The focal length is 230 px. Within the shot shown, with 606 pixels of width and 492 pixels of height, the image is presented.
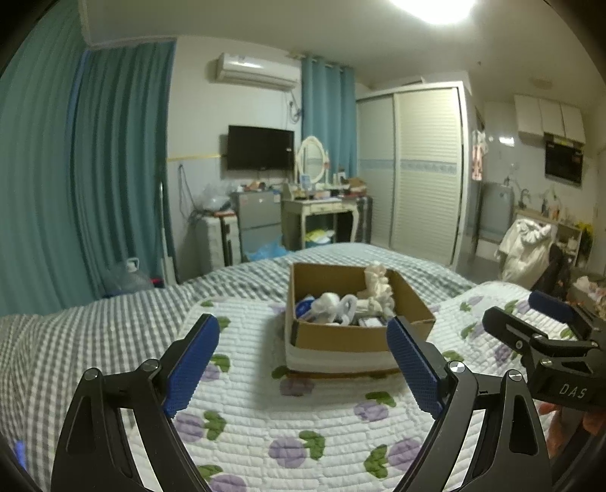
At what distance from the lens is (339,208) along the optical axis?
231.8 cm

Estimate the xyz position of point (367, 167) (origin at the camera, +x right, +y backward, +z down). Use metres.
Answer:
(0.837, -2.724, -1.098)

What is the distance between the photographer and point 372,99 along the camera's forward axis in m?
2.372

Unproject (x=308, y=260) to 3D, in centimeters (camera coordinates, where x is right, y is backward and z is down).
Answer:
(2.2, -71.1, 1.8)

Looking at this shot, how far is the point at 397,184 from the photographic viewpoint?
2.419 meters

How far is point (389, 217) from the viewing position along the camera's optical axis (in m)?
2.591

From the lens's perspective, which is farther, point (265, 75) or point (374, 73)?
point (374, 73)

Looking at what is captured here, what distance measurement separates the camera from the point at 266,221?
195.5cm

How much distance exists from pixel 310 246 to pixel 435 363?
7.218 ft

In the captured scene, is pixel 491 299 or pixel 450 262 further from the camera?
pixel 450 262

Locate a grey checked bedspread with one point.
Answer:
(94,325)

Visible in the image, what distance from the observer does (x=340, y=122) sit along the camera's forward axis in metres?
2.505

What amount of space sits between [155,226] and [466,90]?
3331 millimetres

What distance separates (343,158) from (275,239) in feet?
4.744

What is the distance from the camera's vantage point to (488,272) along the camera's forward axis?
211.8 centimetres

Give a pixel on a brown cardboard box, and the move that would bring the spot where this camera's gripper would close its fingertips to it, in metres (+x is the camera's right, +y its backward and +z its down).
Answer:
(341,336), offset (0.050, -0.142, 0.066)

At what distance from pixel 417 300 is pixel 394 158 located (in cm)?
250.3

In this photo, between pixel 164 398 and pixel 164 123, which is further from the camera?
pixel 164 123

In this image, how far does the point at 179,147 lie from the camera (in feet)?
5.485
